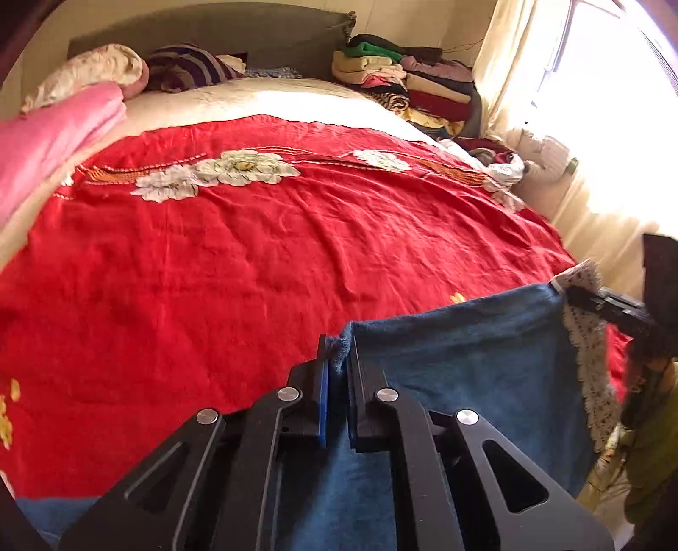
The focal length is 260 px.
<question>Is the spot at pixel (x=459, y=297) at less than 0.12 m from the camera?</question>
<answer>nope</answer>
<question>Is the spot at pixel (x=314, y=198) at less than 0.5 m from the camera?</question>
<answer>yep</answer>
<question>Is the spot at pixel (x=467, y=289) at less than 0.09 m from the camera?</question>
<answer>nope</answer>
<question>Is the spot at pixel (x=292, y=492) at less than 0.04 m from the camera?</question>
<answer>nope</answer>
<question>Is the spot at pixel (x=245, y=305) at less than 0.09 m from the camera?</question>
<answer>nope</answer>
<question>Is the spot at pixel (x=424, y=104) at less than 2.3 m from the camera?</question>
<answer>yep</answer>
